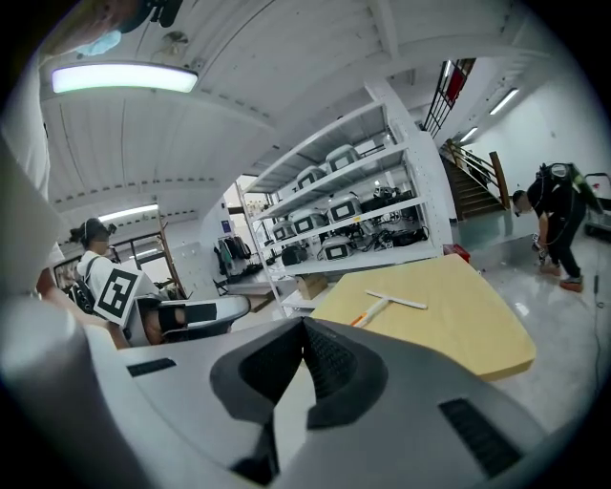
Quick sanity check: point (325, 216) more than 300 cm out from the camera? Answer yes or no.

no

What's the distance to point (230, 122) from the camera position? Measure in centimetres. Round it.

151 cm

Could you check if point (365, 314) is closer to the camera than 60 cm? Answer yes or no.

yes

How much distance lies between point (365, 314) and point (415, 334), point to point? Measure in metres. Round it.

0.15 m

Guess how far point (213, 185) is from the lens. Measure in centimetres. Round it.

288 cm

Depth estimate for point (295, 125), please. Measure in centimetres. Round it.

171 cm

